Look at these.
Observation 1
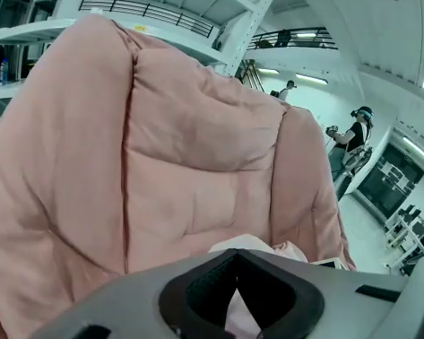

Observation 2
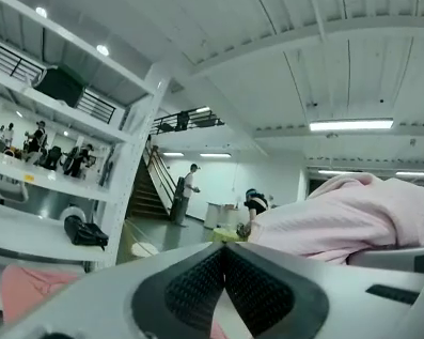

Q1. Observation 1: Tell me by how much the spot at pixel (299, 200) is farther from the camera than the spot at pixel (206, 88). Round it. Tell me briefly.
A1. That's about 0.07 metres.

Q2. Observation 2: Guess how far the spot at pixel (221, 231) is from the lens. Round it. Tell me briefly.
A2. The camera is 2.18 metres from the spot at pixel (221, 231).

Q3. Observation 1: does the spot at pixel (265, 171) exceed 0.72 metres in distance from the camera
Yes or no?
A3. no

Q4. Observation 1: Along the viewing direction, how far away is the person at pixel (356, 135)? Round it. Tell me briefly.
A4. The depth is 0.95 metres.

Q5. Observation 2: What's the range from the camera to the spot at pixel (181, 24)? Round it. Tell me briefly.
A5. The camera is 1.40 metres from the spot at pixel (181, 24).

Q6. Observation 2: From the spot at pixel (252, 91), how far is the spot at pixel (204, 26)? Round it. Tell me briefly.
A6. approx 1.18 metres

